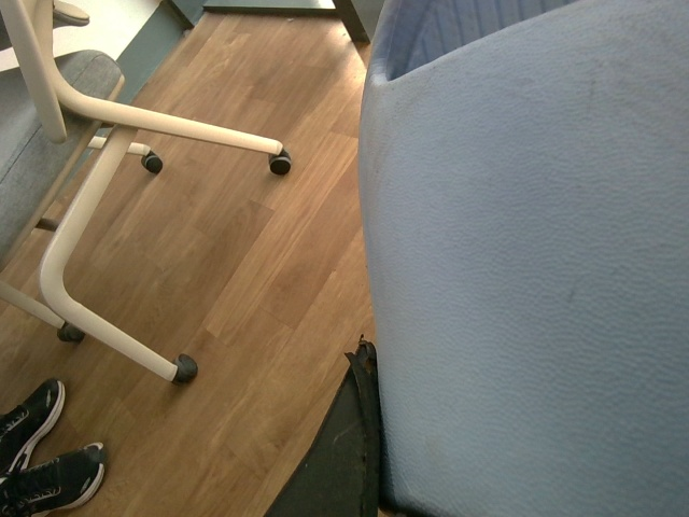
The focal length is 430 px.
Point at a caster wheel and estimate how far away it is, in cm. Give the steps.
Location: (187, 368)
Opposite edges: (184, 382), (187, 355)
Size in pixels = √((187 − 184)² + (382 − 355)²) = 27 px
Real size ≈ 4.7 cm
Distance = focal length × real size ÷ size in pixels = 430 × 4.7 ÷ 27 = 74.9 cm
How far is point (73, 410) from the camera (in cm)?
87.4
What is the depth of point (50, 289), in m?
0.560
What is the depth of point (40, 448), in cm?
86.2
